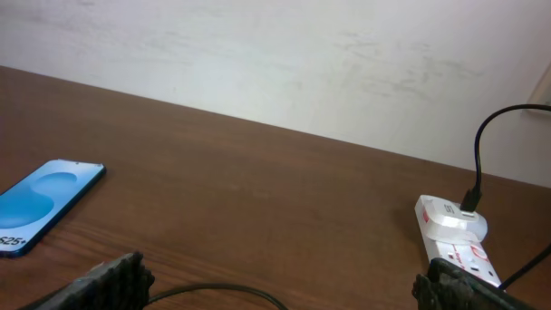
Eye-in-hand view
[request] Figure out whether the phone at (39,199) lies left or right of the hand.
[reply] Relative to the end effector, the phone at (39,199) falls on the left.
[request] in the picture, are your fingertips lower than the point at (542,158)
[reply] Yes.
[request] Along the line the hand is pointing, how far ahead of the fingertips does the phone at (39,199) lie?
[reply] Depth-wise, along the approach, the phone at (39,199) lies in front of the fingers by 205 mm.
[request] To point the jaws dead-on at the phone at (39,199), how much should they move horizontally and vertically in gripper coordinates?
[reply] Aligning the claw with the phone at (39,199) in the tool frame takes 279 mm to the left and 103 mm down.
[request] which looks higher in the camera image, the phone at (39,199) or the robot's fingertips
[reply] In the camera image, the phone at (39,199) appears higher than the robot's fingertips.
